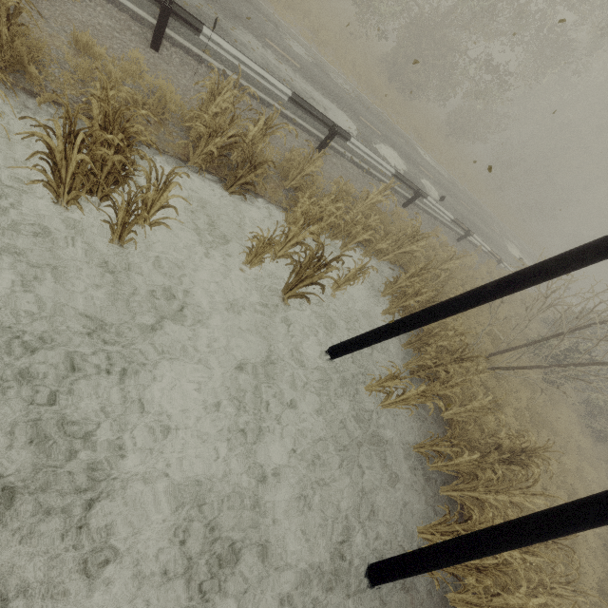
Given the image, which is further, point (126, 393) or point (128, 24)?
point (128, 24)

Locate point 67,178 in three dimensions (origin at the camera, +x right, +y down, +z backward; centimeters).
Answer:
(-318, -170, -410)

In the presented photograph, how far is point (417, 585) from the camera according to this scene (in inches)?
214

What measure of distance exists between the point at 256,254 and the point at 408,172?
12.5 metres

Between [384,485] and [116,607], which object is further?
[384,485]

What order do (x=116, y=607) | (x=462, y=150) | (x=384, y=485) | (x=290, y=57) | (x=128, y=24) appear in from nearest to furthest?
1. (x=116, y=607)
2. (x=384, y=485)
3. (x=128, y=24)
4. (x=290, y=57)
5. (x=462, y=150)

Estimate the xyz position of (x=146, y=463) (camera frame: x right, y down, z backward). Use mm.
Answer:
(-1997, 2021, -3861)

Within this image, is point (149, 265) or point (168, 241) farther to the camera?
point (168, 241)

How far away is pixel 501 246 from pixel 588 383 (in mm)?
16836

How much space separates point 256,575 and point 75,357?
146 inches

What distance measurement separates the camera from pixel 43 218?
4402mm

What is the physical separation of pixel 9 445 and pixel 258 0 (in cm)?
1682

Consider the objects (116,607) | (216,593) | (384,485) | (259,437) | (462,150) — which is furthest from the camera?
(462,150)

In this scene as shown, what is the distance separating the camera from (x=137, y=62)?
236 inches

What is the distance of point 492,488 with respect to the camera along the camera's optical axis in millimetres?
6074

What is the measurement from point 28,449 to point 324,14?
25.4m

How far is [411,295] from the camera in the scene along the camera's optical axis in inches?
314

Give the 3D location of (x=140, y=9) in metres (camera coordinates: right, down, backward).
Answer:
(-3.77, -6.79, -7.00)

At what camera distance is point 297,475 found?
5.02m

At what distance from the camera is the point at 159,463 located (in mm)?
3941

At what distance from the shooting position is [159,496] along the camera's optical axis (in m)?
3.79

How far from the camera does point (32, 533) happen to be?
304cm

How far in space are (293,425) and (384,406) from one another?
244cm
